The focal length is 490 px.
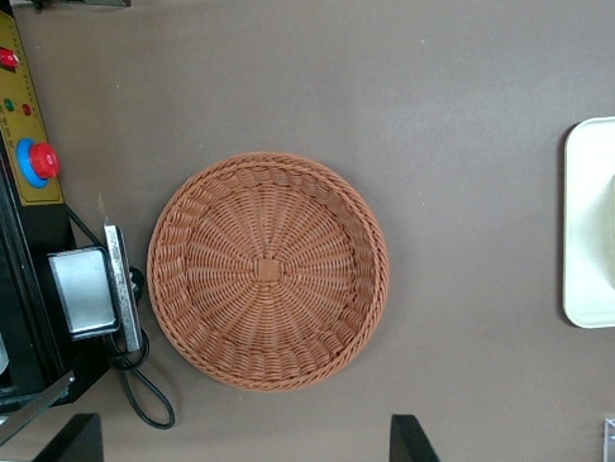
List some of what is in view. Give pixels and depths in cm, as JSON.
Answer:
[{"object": "cream tray", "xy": [587, 232], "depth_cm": 63.9}, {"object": "reddish-brown wicker basket", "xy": [270, 270], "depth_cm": 62.5}]

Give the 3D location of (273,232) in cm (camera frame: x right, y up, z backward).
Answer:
(-4.3, -0.2, -62.1)

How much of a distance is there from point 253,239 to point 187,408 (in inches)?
10.10

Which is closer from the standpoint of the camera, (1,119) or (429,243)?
(1,119)

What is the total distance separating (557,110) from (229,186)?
415 millimetres

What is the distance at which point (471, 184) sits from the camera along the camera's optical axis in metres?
0.635

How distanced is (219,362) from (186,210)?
0.195m

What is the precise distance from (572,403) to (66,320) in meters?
0.667

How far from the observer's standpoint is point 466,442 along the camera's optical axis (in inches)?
26.23

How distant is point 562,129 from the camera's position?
2.065 feet

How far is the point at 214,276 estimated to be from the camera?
0.627 m

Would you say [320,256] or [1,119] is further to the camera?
[320,256]

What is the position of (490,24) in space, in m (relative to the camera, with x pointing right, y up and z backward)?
(0.220, 0.248, -0.617)

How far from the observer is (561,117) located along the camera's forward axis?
628mm

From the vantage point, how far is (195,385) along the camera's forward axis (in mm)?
656

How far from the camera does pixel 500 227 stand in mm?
640

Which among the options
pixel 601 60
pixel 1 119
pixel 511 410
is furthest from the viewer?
pixel 511 410

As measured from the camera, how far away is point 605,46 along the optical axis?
2.035ft
